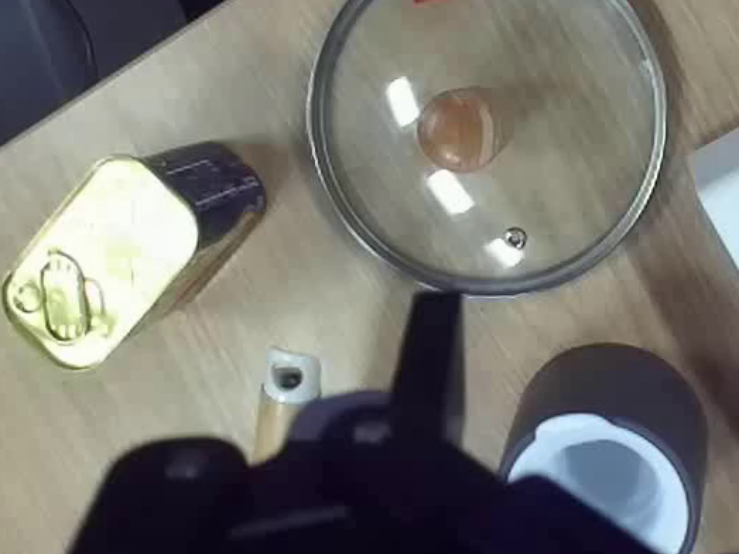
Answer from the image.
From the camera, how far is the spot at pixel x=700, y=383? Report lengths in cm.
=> 48.8
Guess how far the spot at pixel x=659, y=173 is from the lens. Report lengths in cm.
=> 45.9
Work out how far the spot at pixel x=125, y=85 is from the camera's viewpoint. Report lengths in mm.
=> 542
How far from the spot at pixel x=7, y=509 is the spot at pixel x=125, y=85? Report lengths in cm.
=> 24.9
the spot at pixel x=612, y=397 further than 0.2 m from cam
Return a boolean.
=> True
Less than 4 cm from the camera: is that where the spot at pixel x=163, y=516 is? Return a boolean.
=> False
